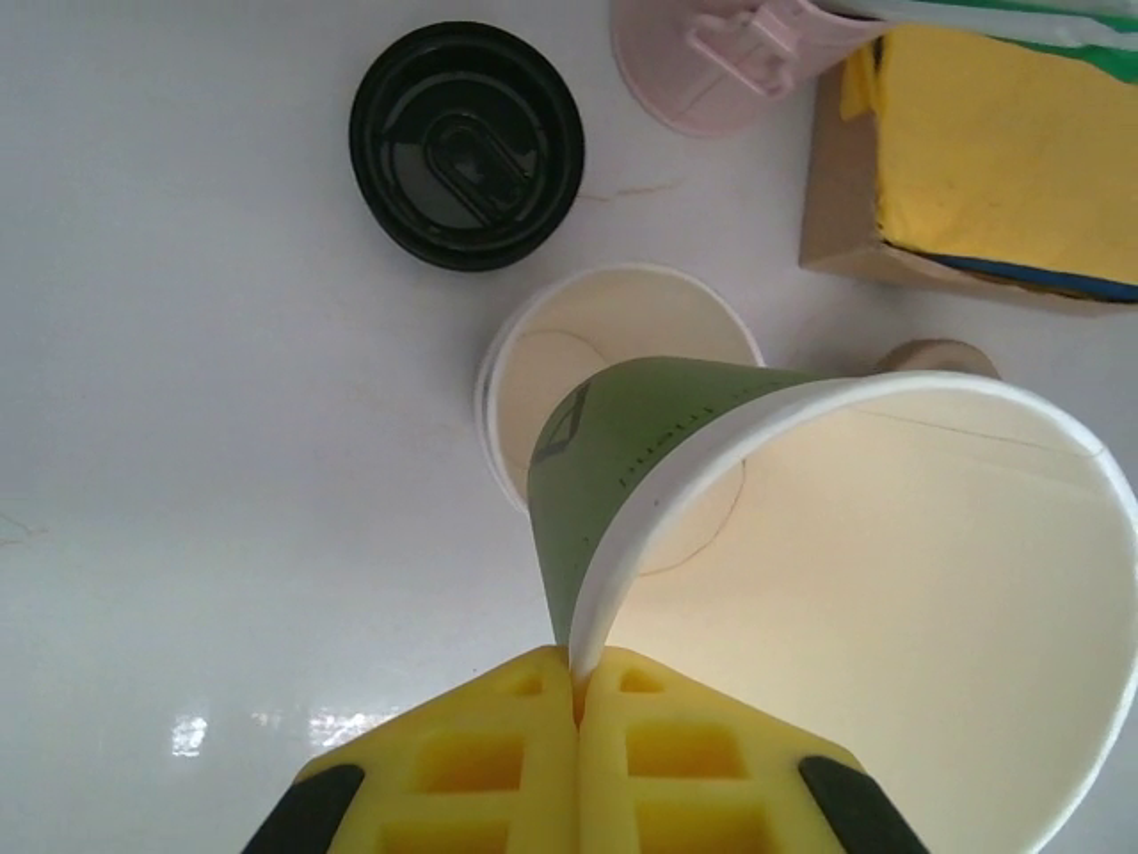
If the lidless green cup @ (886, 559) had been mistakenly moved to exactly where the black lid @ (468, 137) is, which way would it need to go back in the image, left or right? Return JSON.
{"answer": "right"}
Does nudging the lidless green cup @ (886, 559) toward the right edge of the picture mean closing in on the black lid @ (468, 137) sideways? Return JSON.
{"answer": "no"}
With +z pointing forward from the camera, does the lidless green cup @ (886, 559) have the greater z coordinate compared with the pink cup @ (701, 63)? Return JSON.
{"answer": "no"}
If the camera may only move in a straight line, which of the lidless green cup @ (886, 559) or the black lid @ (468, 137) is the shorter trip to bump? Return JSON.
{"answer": "the lidless green cup"}
